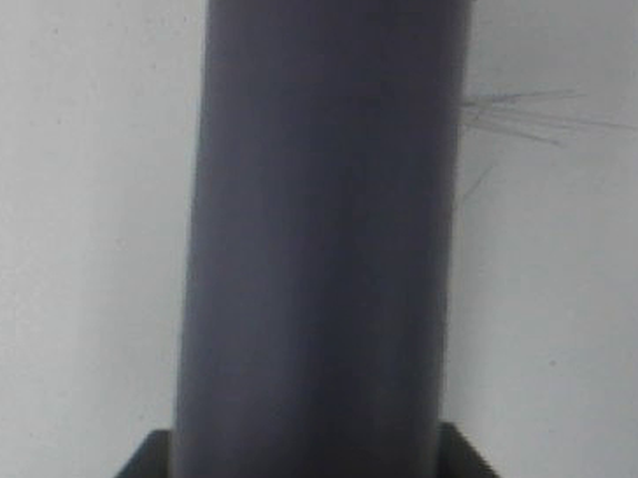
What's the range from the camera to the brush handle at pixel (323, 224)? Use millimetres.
93
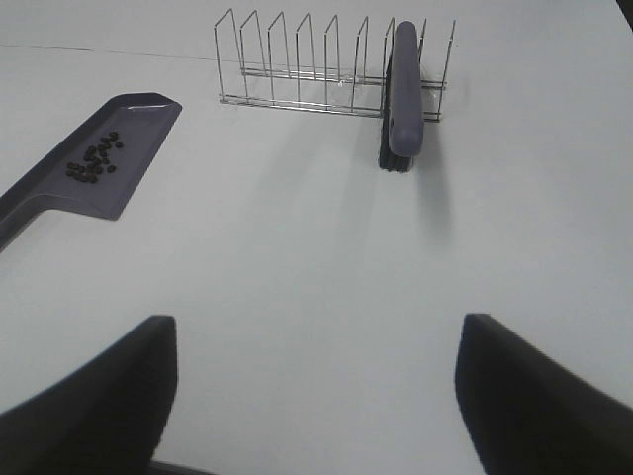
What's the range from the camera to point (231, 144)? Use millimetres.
611
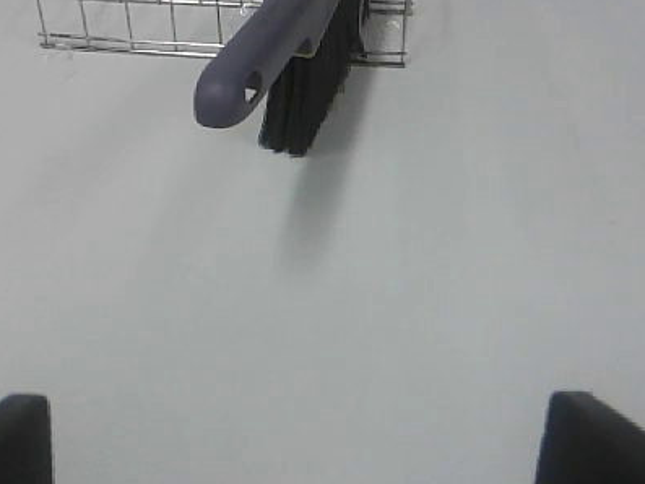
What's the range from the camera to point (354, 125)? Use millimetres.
590
